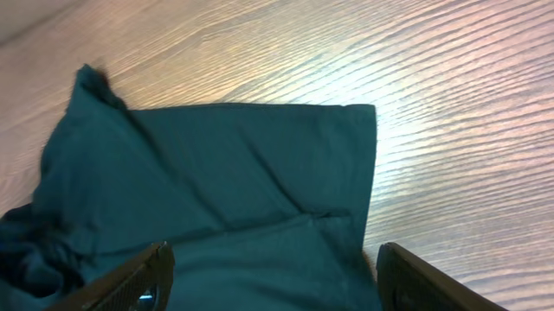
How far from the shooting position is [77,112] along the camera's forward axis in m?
0.45

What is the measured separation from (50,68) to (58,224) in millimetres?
271

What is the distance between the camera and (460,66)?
0.30 m

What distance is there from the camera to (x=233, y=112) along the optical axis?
376 millimetres

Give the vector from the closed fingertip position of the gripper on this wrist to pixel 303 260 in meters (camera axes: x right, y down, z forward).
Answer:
(0.035, 0.092, 0.240)

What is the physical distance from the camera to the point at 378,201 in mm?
316

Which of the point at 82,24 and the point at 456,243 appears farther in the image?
the point at 82,24

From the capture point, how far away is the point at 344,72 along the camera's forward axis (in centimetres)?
33.7

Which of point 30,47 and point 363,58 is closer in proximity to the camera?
point 363,58

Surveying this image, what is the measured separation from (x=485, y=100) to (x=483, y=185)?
0.292ft

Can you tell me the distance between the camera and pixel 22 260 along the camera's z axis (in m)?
0.41

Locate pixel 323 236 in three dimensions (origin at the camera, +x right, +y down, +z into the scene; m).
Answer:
(0.058, 0.097, 0.330)

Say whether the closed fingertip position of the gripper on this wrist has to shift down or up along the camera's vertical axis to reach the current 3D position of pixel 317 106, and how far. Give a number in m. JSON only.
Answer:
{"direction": "up", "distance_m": 0.093}

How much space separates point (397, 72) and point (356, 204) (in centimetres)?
15.9

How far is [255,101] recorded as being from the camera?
368 millimetres

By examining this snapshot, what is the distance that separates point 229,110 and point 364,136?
178 millimetres

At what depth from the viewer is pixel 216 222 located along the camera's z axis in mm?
373

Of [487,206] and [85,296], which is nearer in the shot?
[85,296]

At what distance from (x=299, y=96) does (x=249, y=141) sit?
0.283ft

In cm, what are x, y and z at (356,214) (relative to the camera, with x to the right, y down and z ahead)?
(9.4, 6.9, 32.2)

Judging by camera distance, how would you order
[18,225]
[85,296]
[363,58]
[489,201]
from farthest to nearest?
1. [18,225]
2. [363,58]
3. [489,201]
4. [85,296]

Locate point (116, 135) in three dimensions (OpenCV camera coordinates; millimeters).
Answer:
(-243, -29, 430)

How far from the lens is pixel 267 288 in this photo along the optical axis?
1.135 ft

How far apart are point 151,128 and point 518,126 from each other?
17.70 inches

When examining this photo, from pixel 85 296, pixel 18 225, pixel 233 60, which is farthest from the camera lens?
pixel 18 225

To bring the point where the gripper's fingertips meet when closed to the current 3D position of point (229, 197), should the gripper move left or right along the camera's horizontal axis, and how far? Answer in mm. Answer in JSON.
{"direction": "left", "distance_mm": 58}

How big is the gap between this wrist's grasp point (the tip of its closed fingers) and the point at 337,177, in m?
0.25
